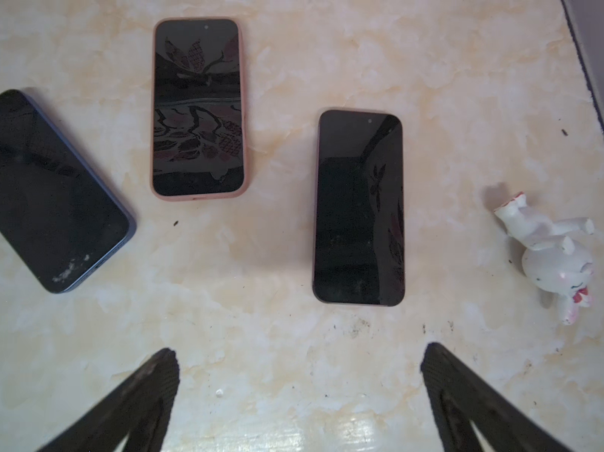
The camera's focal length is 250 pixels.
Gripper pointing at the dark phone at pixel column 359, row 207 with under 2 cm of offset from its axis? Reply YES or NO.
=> NO
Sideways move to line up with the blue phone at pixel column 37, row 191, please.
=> left: 19.0 cm
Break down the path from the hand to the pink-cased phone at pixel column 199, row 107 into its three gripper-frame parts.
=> left: 7.8 cm, up: 6.7 cm, forward: 16.1 cm
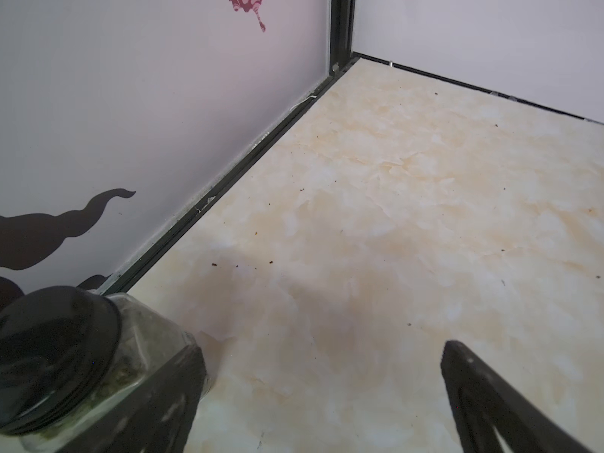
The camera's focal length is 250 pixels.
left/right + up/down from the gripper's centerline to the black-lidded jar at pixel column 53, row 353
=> left: 8.7 cm, up: 1.3 cm
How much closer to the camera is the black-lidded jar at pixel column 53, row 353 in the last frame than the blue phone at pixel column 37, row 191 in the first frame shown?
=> 10.3 cm
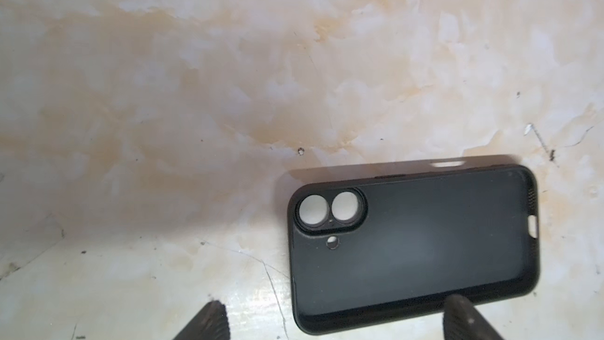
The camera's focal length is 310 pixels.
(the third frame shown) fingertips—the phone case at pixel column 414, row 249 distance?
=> 9.8 cm
